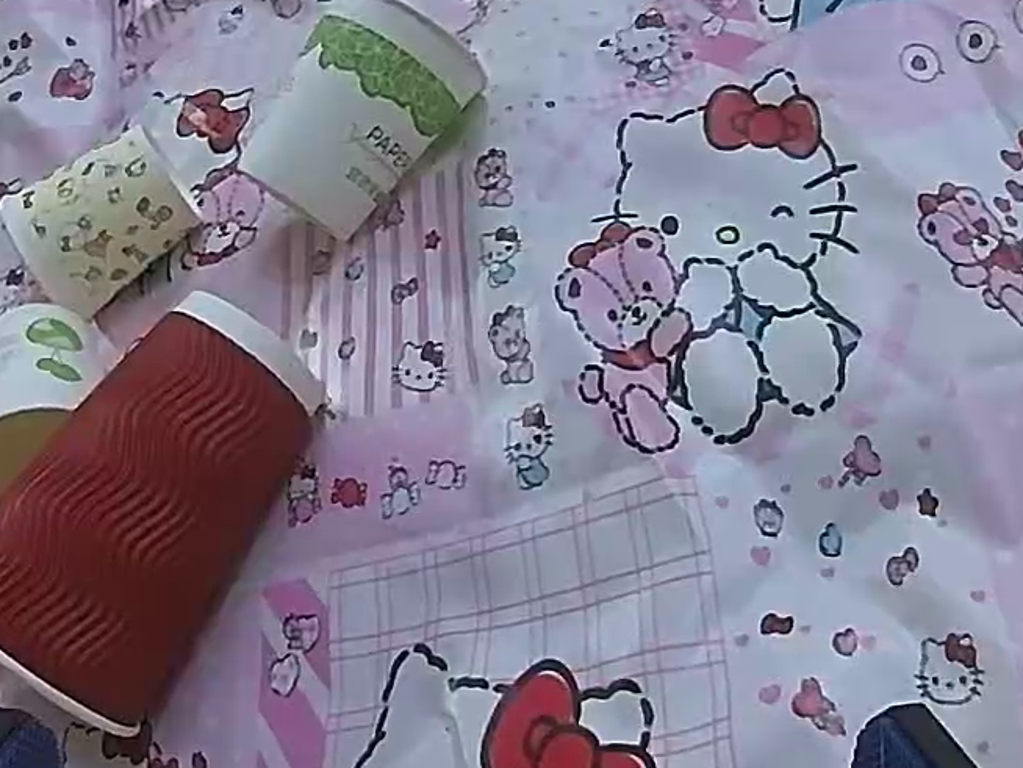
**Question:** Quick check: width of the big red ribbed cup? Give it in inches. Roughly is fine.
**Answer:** 3 inches

